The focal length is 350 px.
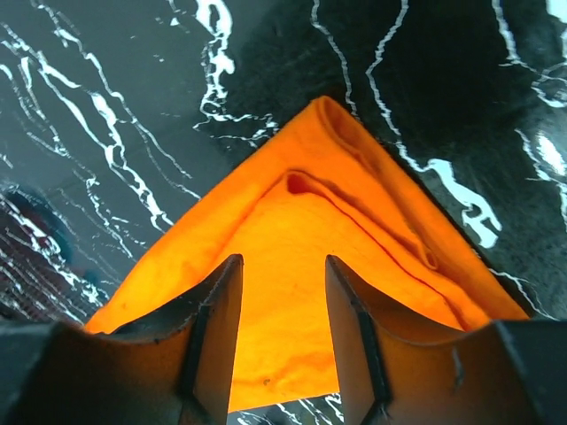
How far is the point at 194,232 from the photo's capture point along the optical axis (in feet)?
0.78

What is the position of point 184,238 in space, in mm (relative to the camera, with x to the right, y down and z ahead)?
(-73, 16, 247)

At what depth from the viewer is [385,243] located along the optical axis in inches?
6.90

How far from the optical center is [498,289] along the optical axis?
170 millimetres

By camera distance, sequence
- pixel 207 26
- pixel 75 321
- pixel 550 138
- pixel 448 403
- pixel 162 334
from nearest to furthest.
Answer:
pixel 448 403 → pixel 162 334 → pixel 550 138 → pixel 207 26 → pixel 75 321

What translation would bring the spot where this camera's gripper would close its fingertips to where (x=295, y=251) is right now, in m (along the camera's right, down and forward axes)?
(0.007, 0.003, 0.067)

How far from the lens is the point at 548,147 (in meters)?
0.13

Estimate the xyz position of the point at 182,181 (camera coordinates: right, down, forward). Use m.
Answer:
(-0.068, -0.022, 0.226)

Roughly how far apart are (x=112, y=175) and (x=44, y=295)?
31.8 cm

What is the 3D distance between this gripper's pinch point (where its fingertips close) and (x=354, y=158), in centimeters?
5.6

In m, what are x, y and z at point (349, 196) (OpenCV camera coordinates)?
(0.030, -0.010, 0.169)

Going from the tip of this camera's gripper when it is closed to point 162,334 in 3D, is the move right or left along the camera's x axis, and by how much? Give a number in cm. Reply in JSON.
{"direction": "left", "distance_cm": 2.2}

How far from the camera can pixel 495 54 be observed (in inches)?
4.81

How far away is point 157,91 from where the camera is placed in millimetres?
193

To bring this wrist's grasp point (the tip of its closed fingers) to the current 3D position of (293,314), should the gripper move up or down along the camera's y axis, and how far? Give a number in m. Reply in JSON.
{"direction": "down", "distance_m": 0.053}

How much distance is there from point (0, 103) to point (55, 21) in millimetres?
110

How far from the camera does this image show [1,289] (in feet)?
1.74

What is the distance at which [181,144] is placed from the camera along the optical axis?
8.20 inches

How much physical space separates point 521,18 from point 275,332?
245mm

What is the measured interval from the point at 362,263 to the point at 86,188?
8.85 inches

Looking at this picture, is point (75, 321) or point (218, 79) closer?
point (218, 79)

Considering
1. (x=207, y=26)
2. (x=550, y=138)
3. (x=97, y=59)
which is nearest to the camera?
(x=550, y=138)

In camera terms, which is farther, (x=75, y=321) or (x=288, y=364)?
(x=75, y=321)

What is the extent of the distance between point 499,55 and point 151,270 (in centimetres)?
27.9

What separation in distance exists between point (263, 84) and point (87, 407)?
152 millimetres

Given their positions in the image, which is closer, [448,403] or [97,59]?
[448,403]

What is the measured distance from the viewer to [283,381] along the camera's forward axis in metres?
0.31
